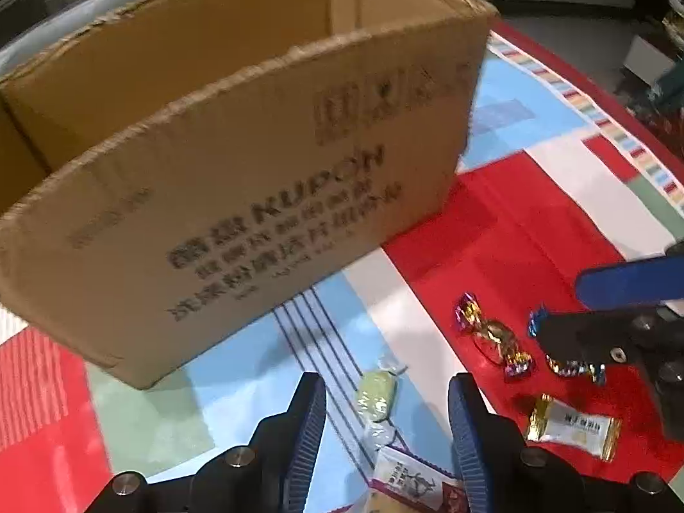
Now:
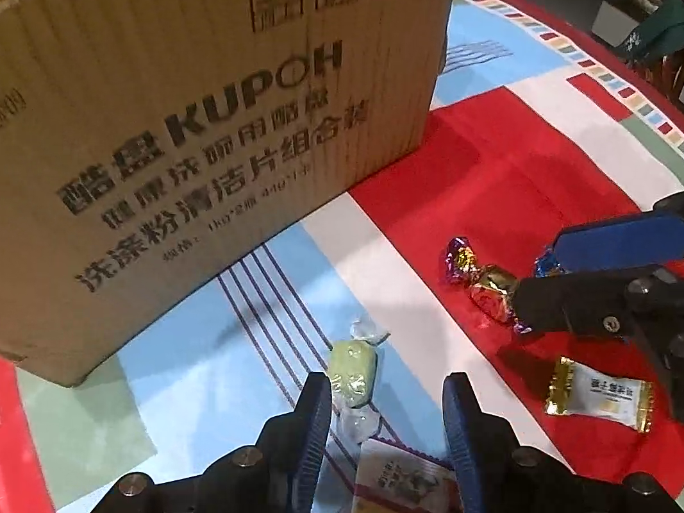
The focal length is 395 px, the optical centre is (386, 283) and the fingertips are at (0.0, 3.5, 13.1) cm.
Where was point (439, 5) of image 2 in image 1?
[463, 106]
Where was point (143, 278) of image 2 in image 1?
[217, 312]
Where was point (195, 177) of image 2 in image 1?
[268, 243]
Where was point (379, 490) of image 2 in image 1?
[389, 485]
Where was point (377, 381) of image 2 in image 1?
[395, 403]
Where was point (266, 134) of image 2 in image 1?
[323, 213]
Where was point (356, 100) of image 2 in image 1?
[392, 183]
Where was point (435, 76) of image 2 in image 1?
[458, 156]
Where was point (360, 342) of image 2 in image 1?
[384, 372]
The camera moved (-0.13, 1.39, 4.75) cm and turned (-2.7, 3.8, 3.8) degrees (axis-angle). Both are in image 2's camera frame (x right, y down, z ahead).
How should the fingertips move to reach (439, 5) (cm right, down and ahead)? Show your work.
Same point in image 1: (463, 106)
Lens distortion: too large to triangulate
Depth by eye ~ 12.9 cm
Right of the camera ~ 2.1 cm
Down from the camera ~ -11.2 cm
Offset = (right, down, depth) - fingertips = (2.1, -11.2, 12.9) - (0.0, 3.5, 13.1) = (2.1, -14.7, -0.2) cm
Would closing now pinch that exact spot? no
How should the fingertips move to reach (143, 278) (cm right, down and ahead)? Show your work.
Same point in image 1: (217, 312)
Lens distortion: too large to triangulate
Depth by eye ~ 13.4 cm
Right of the camera ~ -9.5 cm
Down from the camera ~ -0.2 cm
Offset = (right, down, depth) - fingertips = (-9.5, -0.2, 13.4) - (0.0, 3.5, 13.1) = (-9.5, -3.7, 0.3) cm
Would closing now pinch that exact spot? no
